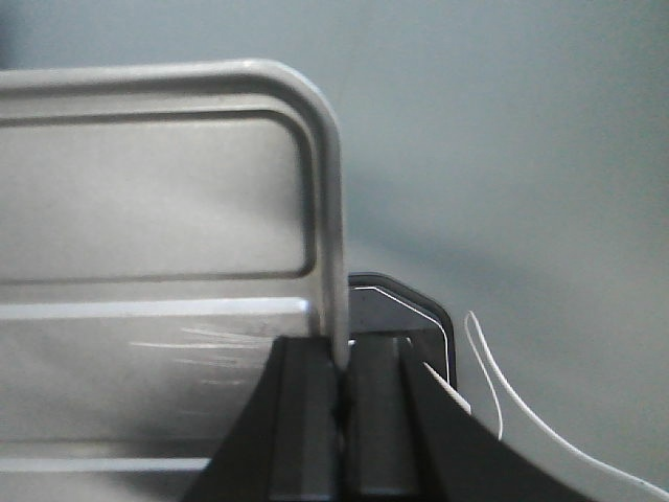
What distance is point (211, 433) from the camera at? Report lengths in cm.
Answer: 13.2
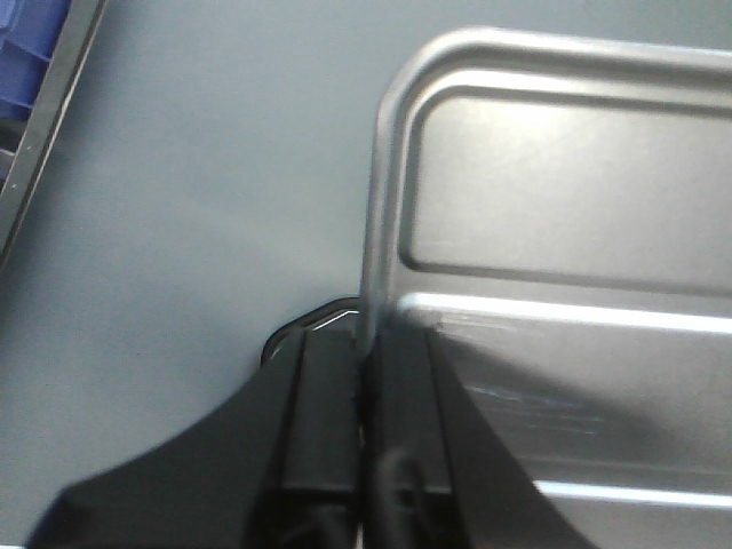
What distance is point (77, 420) from the camera at? Report lengths in cm.
Answer: 92.4
